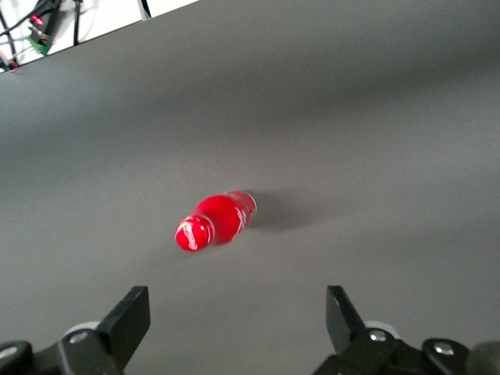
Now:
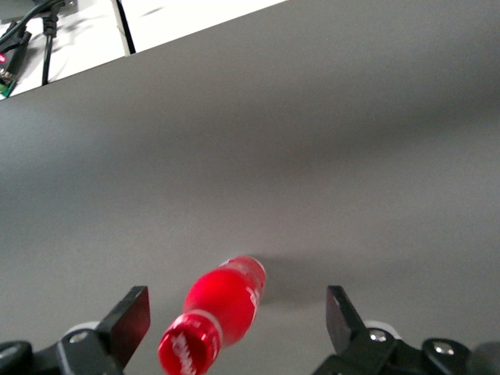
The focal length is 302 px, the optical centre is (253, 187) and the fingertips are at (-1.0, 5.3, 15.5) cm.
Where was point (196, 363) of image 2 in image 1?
[197, 242]
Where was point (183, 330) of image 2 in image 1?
[190, 223]
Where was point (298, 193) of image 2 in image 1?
[285, 142]
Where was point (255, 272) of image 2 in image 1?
[245, 200]
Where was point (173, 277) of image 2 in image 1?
[185, 205]
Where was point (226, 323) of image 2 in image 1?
[219, 227]
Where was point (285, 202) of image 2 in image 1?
[274, 149]
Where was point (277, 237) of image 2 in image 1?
[266, 177]
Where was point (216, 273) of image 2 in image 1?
[214, 197]
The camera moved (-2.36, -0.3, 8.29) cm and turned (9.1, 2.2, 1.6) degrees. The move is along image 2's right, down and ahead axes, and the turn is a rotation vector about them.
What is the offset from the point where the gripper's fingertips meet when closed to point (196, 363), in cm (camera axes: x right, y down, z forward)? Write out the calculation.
In image 1: (197, 242)
Lens distortion: small
Without the rotation = (197, 242) rotated by (-9.1, -2.2, -1.6) degrees = (184, 296)
Disparity in y = 296 - 363 = -67 px
Pixels from centre = 296 - 187 = 109 px
Depth = (focal length * move down - pixels from centre * move ahead) / disparity = (302 * (-0.3) - 109 * 8.29) / (-67) = (-90.6 - 903.61) / (-67) = -994.21 / (-67) = 14.8 cm
Right of the camera = (x - centre x) * depth / focal length = (196 - 253) * 14.8 / 302 = -2.8 cm
Down from the camera = (y - centre y) * depth / focal length = (363 - 187) * 14.8 / 302 = 8.6 cm
From the fingertips = (right, down, depth) - fingertips = (-2.8, 8.6, 14.8) - (-1.0, 5.3, 15.5) = (-1.8, 3.3, -0.7) cm
Between the fingers? no
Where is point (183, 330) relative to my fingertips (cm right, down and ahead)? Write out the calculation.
In image 1: (190, 223)
Lens distortion: small
Without the rotation = (190, 223) rotated by (-9.1, -2.2, -1.6) degrees = (177, 276)
Disparity in y = 276 - 330 = -54 px
Pixels from centre = 276 - 187 = 89 px
Depth = (focal length * move down - pixels from centre * move ahead) / disparity = (302 * (-0.3) - 89 * 8.29) / (-54) = (-90.6 - 737.81) / (-54) = -828.41 / (-54) = 15.3 cm
Right of the camera = (x - centre x) * depth / focal length = (183 - 253) * 15.3 / 302 = -3.5 cm
Down from the camera = (y - centre y) * depth / focal length = (330 - 187) * 15.3 / 302 = 7.2 cm
From the fingertips = (right, down, depth) - fingertips = (-3.5, 7.2, 15.3) - (-1.0, 5.3, 15.5) = (-2.5, 1.9, -0.2) cm
Between the fingers? no
